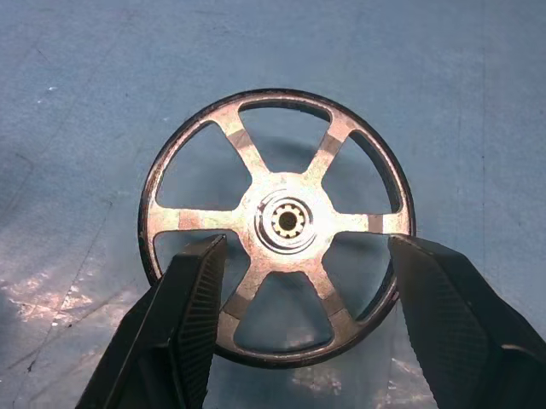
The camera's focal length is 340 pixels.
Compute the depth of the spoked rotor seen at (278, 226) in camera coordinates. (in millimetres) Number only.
101
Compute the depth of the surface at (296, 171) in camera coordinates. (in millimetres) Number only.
145
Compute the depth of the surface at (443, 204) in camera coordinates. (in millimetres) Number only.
145
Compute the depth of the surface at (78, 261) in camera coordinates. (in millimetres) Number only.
126
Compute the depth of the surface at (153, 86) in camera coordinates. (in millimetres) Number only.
161
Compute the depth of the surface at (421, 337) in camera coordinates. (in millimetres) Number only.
82
